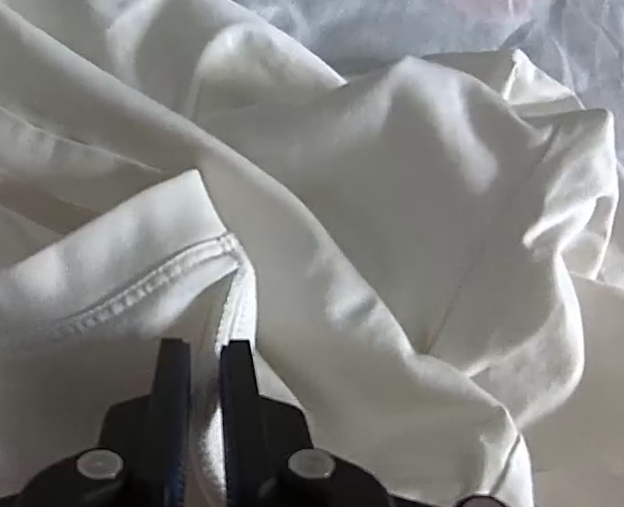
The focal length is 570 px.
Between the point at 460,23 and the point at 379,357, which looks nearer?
the point at 379,357

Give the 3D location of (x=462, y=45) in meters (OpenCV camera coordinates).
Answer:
(0.072, -0.093, 0.241)

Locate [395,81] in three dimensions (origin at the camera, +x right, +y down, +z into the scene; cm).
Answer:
(2.4, -4.6, 14.7)

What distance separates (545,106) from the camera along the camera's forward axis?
210 millimetres

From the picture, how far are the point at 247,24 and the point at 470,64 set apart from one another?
0.275 ft

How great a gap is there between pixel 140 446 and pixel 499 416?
9.3 centimetres

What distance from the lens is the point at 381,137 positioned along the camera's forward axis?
0.499ft

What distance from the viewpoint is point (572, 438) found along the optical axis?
0.166 metres

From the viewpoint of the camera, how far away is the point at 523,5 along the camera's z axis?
10.35 inches

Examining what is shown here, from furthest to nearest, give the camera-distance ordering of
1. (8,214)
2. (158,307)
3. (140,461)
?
(8,214) → (158,307) → (140,461)

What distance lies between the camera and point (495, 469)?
0.127 m

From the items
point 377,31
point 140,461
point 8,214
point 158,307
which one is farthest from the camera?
point 377,31

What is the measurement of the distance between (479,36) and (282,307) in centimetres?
17.5

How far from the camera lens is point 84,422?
5.28 inches

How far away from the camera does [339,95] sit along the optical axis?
0.153 metres

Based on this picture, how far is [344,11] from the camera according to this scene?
9.28 inches

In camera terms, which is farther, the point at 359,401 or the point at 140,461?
the point at 359,401

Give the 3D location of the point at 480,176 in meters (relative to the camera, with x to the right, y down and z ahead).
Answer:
(0.047, -0.020, 0.148)

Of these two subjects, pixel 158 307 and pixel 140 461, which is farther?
pixel 158 307

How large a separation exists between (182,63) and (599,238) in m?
0.153

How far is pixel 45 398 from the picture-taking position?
0.134 meters

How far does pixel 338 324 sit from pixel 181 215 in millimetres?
50

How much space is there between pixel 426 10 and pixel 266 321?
0.176 metres
